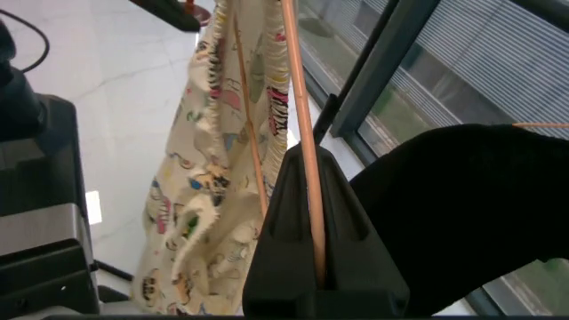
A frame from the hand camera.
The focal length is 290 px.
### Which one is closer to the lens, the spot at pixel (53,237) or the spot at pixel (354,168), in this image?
the spot at pixel (53,237)

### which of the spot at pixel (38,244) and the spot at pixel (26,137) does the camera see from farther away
the spot at pixel (26,137)

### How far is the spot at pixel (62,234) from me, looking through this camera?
12.4 inches

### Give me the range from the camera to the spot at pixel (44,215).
12.7 inches

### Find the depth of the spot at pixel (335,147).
68.9 inches

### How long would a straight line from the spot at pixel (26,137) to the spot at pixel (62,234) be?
6.2 inches

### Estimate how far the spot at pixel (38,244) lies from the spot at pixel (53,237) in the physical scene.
0.5 inches

